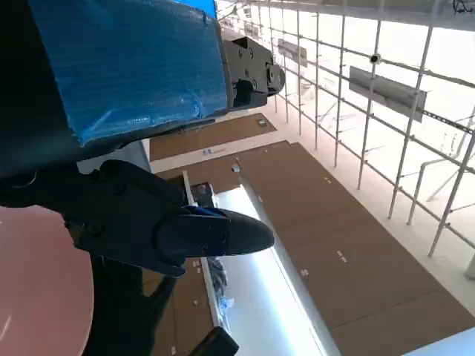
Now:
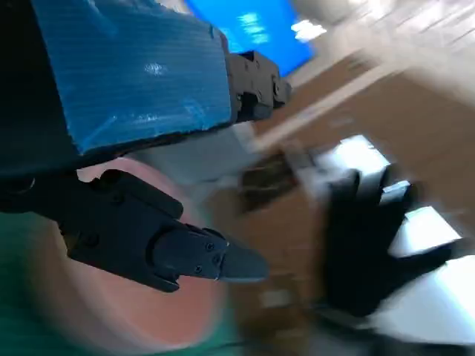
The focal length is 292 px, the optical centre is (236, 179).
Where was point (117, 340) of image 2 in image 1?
out of view
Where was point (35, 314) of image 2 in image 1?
out of view
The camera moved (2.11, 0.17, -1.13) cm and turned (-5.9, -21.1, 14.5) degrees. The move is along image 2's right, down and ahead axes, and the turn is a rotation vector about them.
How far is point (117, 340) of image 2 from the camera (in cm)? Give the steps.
In image 1: out of view, so can't triangulate
Depth ≈ 21.7 cm
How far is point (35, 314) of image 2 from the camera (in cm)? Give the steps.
In image 1: out of view, so can't triangulate
Depth ≈ 25.0 cm
